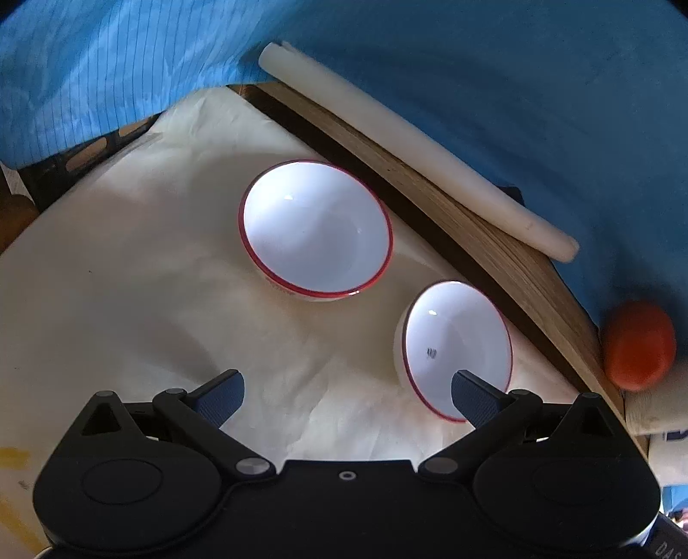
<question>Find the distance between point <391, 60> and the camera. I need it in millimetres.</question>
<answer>159mm.</answer>
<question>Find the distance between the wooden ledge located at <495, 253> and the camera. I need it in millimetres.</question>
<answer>181mm.</answer>
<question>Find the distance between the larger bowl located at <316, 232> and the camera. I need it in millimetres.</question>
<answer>210mm.</answer>
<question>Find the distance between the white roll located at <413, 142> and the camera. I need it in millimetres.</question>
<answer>160mm.</answer>
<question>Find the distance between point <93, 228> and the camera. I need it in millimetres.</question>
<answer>146mm.</answer>
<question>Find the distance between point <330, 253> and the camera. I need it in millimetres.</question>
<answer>207mm.</answer>
